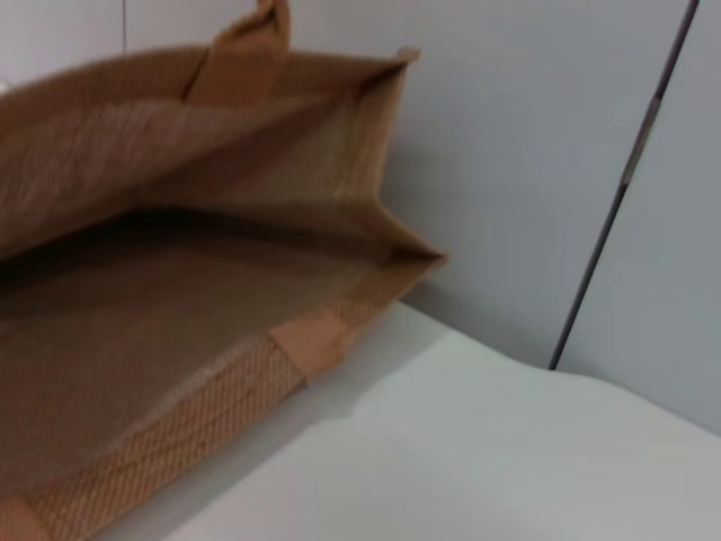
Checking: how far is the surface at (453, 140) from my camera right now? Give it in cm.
Around 41.6 cm.

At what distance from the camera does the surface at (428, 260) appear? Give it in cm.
Around 40.4 cm.

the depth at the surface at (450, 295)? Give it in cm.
Around 44.7 cm.

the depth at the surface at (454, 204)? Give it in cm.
Around 42.7 cm.

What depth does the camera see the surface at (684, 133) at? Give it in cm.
Around 33.4 cm.

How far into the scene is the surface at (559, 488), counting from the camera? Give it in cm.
Around 28.8 cm.

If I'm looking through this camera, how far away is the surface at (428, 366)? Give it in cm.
Around 34.8 cm.

